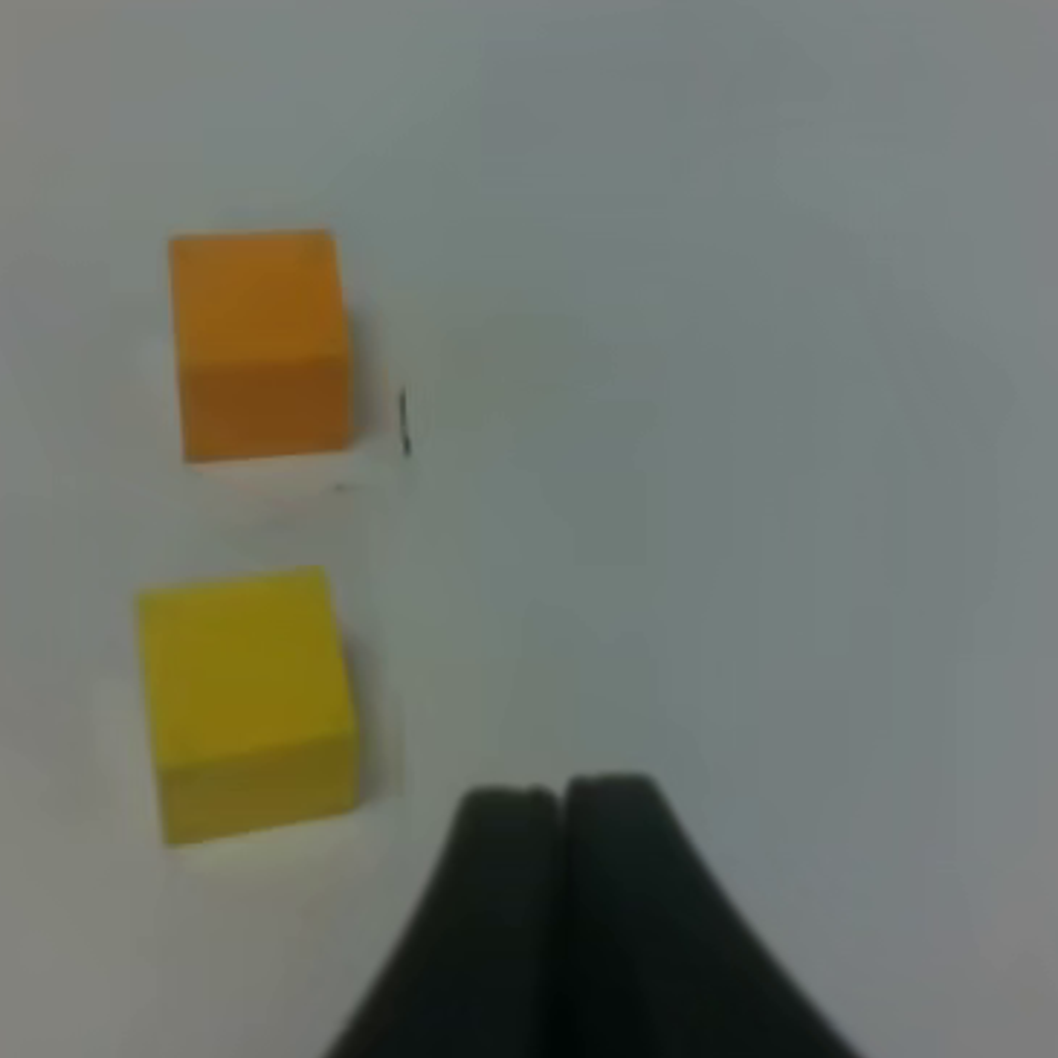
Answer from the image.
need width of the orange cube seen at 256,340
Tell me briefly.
40 mm
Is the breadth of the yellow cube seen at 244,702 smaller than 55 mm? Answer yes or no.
Yes.
